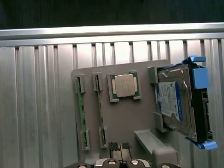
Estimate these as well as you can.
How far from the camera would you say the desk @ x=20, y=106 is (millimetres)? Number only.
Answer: 366
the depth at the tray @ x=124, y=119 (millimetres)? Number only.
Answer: 370
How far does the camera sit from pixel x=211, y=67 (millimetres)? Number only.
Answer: 395
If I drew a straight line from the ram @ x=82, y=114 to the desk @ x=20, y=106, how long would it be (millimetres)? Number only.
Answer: 133
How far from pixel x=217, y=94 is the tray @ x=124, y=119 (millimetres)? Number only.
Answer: 215
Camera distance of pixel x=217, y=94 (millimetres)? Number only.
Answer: 394
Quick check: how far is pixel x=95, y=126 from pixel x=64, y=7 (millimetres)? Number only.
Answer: 1096
